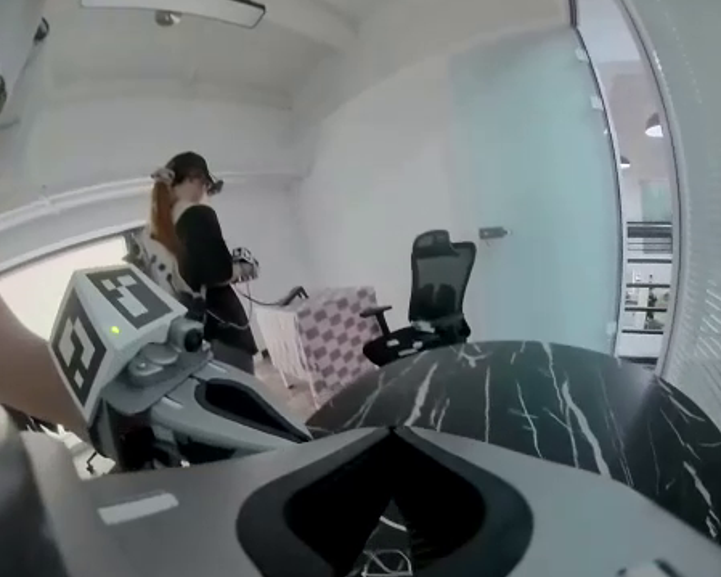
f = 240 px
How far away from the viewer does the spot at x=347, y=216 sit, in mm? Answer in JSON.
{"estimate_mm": 2513}
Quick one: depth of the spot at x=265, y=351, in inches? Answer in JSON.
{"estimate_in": 123.6}
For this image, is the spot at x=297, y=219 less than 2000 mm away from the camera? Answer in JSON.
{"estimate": false}
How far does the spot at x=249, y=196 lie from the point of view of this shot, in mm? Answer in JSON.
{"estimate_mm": 2820}
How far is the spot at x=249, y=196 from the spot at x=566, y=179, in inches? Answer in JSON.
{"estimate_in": 122.9}
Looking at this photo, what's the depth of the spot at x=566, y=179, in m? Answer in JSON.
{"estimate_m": 1.118}
